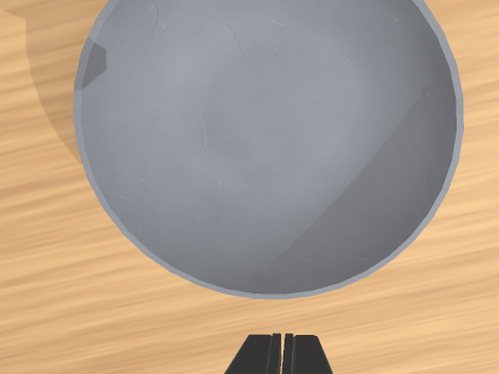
Query: Sideways distance, fingertips to the bowl at (x=268, y=111), in inches? Number only. Count right as positive.
Result: -0.6
Query: tcp to the bowl at (x=268, y=111) along the approach axis, how far
(in inches) Number only.
Result: 4.8
Query: For a straight-on approach to point (x=433, y=12), what lateral and vertical repositioning does the gripper need first, in inches? Number only. Use signs: + is right and up.
Result: (+2.4, +2.9)
